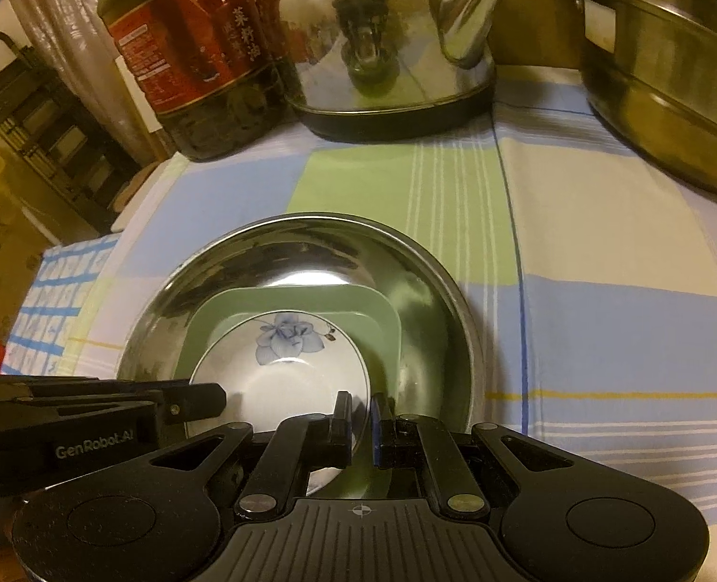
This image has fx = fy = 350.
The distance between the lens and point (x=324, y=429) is 10 cm.
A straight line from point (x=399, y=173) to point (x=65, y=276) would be 118 cm long.
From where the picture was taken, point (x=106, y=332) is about 26 cm away.
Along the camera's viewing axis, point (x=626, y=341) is 16 cm out.
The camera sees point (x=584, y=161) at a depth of 24 cm.
